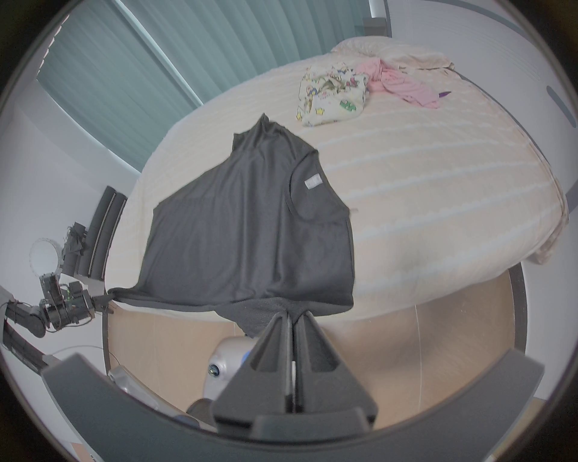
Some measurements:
Operator: For this image, is the camera closer to point (187, 239) or not, when compared with point (393, 351)? Yes or no?
Robot: Yes.
Operator: For this image, is the camera closer to point (278, 247) or not, when compared with point (275, 137)? Yes or no?
Robot: Yes.
Operator: Estimate, in the real 3D scene, the distance from point (302, 154) to point (275, 137).
Robot: 0.117 m.
Operator: What's the distance to point (317, 115) from the camera position?
Robot: 0.336 m.
Operator: How far apart, point to point, are point (393, 351) and point (187, 239)?
Robot: 0.786 m.
Operator: Report the depth value at point (302, 154).
Robot: 0.327 m.
